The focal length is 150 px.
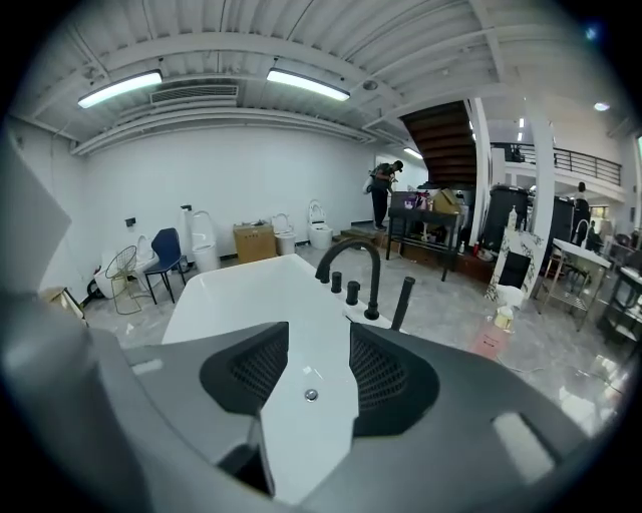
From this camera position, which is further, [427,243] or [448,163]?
[448,163]

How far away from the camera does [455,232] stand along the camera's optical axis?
70.65 inches

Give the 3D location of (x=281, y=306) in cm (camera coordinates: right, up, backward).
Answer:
(-27.5, -38.2, -101.1)

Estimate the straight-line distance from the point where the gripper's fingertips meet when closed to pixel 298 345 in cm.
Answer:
76.4

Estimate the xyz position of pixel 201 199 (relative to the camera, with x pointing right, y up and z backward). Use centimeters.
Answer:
(-213.5, 92.6, -222.7)

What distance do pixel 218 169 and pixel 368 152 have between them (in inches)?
148.97

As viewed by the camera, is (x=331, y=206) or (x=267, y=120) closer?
(x=267, y=120)

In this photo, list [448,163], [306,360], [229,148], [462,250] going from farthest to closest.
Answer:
[448,163] → [229,148] → [462,250] → [306,360]

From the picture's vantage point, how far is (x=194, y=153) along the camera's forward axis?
1921mm

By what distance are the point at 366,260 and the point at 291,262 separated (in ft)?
5.764

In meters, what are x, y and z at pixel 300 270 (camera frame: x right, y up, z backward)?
(-0.124, -0.113, -0.919)

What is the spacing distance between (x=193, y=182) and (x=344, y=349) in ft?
10.569

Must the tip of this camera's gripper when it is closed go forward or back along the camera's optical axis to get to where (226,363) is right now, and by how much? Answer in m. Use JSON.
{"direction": "back", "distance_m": 0.061}

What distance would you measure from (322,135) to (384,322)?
12.698 feet

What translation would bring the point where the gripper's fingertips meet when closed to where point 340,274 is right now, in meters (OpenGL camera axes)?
(0.093, -0.045, -0.546)

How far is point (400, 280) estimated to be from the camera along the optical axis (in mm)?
1835

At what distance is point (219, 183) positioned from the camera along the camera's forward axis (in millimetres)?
2314

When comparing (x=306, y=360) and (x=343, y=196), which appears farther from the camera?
(x=343, y=196)

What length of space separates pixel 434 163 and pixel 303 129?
3.250 metres

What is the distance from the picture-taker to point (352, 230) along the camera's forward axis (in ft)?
12.053

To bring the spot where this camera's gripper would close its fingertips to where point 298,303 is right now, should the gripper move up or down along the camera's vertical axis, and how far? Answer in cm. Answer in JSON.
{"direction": "down", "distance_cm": 25.7}

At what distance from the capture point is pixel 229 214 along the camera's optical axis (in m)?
2.554

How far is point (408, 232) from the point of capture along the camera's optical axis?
2536 millimetres

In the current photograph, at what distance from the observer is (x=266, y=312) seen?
3.172ft

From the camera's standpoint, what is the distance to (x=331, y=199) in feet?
11.726

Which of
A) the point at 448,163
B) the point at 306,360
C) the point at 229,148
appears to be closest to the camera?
the point at 306,360

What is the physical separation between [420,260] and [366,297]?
1496 mm
